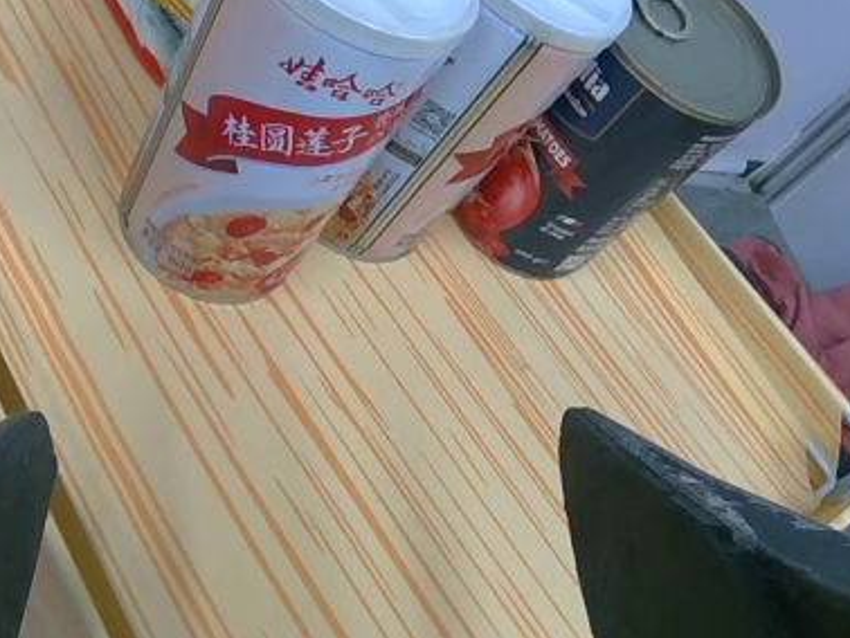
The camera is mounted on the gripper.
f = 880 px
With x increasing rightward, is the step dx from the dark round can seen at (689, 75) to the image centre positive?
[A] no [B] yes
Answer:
A
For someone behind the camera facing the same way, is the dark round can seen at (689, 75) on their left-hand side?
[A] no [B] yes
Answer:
A
